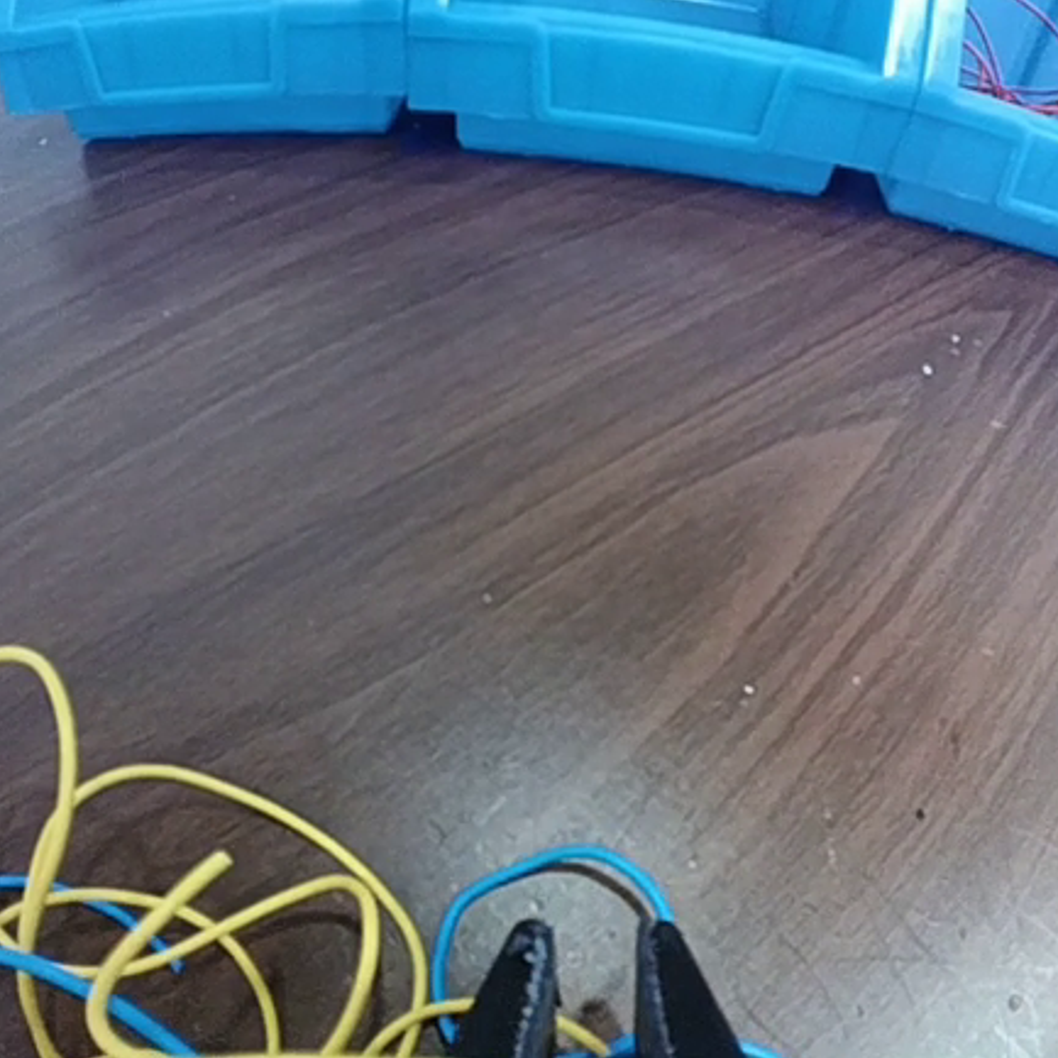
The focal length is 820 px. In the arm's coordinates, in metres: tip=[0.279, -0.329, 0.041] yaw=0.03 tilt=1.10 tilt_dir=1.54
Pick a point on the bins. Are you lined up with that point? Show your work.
Bins: at (616, 67)
Going straight down, the gripper lands at: (574, 982)
Offset right in the picture ≈ 0.005 m
Offset up in the picture ≈ 0.224 m
Picture right, in the arm's axes = (cos(yaw), sin(yaw)) = (cos(0.03), sin(0.03)) = (1.000, 0.030)
Picture up, in the arm's axes = (-sin(yaw), cos(yaw)) = (-0.030, 1.000)
Move = offset right × picture right + offset up × picture up = 0.005 × (1.000, 0.030) + 0.224 × (-0.030, 1.000) = (-0.002, 0.224) m
New position = tip + move = (0.279, -0.329) + (-0.002, 0.224) = (0.277, -0.105) m
Length of the move = √((-0.002)² + 0.224²) = 0.224 m
Lined up (within 0.02 m)? 0.224 ≥ 0.02, so no
